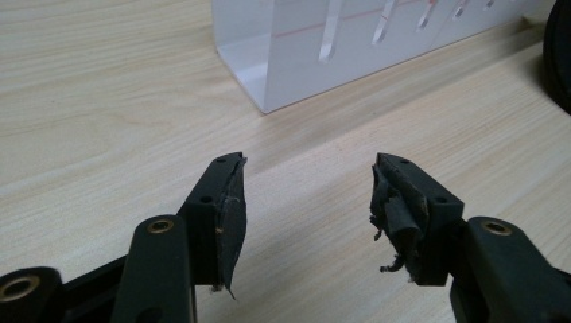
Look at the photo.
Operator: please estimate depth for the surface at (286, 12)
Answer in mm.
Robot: 126 millimeters
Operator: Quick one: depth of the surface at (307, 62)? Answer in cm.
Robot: 16.2 centimeters
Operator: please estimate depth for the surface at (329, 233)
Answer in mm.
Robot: 143 millimeters
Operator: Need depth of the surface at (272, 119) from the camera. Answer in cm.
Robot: 17.8 centimeters
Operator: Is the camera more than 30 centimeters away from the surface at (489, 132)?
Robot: no
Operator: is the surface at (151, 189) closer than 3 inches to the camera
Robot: no
